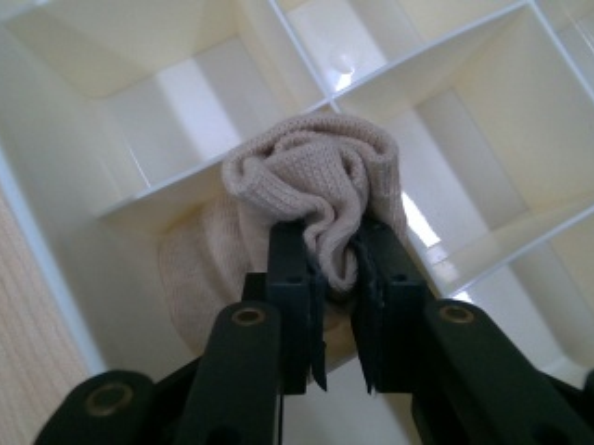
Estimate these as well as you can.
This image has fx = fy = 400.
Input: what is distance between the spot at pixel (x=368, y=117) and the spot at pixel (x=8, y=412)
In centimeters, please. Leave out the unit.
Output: 15
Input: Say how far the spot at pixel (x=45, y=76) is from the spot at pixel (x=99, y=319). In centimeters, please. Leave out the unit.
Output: 8
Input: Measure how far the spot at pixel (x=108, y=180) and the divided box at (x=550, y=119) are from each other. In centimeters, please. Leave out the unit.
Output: 14
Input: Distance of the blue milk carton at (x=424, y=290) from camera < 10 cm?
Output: Not in the image.
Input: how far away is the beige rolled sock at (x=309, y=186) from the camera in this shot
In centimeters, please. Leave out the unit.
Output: 9
